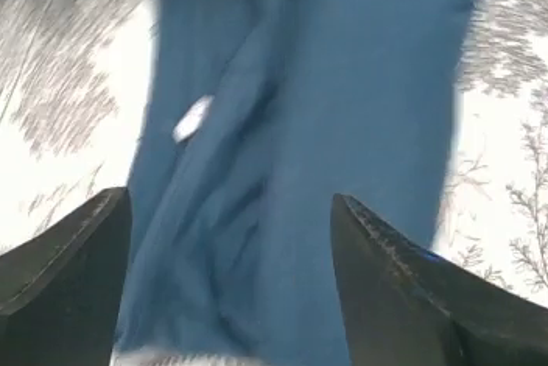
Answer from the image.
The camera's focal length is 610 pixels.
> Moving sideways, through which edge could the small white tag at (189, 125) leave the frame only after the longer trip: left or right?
Right.
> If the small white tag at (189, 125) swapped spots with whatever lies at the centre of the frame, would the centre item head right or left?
Left.
